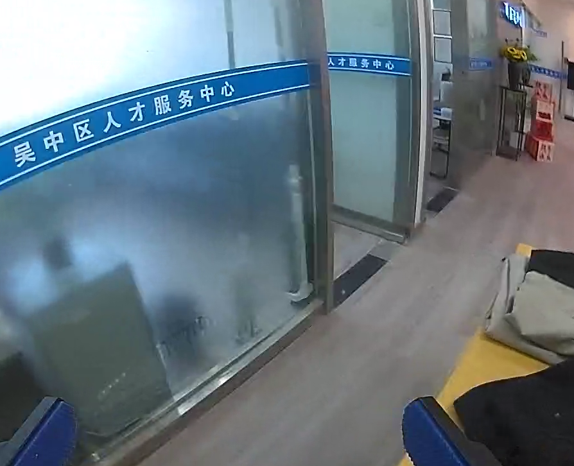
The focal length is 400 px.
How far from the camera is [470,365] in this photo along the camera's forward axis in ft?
2.28

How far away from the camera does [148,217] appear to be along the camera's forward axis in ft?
3.71

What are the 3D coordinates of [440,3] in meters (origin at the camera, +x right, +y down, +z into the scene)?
(1.313, -1.955, 2.767)

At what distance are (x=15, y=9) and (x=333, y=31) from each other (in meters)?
1.93

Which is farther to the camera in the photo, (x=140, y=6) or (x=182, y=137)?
(x=182, y=137)

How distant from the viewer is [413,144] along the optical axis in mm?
2296

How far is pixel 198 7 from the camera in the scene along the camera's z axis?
101.9 cm

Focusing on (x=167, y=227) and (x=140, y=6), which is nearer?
(x=140, y=6)

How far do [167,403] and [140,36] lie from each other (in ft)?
4.25

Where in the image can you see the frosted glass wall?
(67, 153)

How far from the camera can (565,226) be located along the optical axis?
272.5cm

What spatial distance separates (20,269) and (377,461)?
4.323ft

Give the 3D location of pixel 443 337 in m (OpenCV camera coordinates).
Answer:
(0.775, 0.483, 1.789)

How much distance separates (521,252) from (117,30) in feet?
4.04

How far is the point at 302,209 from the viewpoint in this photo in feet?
5.55

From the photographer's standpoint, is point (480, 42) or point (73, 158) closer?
point (73, 158)

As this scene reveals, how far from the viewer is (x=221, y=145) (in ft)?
4.15

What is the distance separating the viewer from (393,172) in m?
2.46
